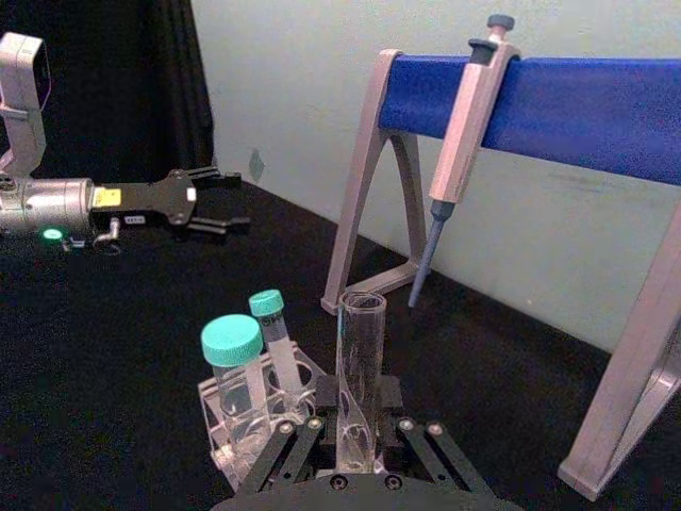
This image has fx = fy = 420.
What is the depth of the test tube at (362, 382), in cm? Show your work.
Actual size ≈ 1.4 cm
Edges: (338, 381), (377, 383)
Size in pixels = sqrt((377 - 338)^2 + (383 - 381)^2) = 39 px
Distance from the camera = focal length * actual size / size in pixels = 420 * 1.4 / 39 = 15.1 cm
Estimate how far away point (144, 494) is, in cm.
28.9
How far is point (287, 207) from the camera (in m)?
0.798
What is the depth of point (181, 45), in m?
0.901
